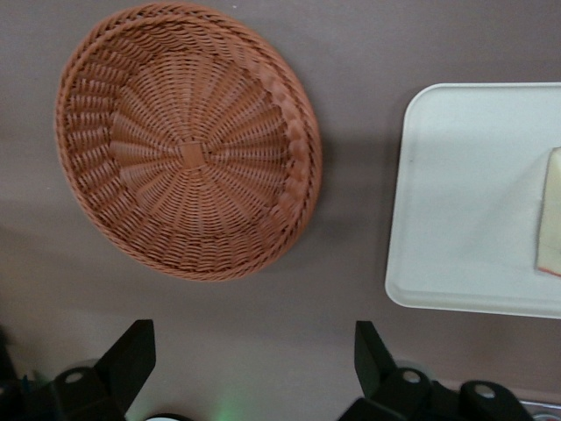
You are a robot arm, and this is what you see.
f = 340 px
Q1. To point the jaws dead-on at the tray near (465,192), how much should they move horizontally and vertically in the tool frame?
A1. Move the gripper 21.6 cm right and 4.1 cm up.

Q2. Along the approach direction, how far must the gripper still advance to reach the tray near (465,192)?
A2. 22.1 cm more.

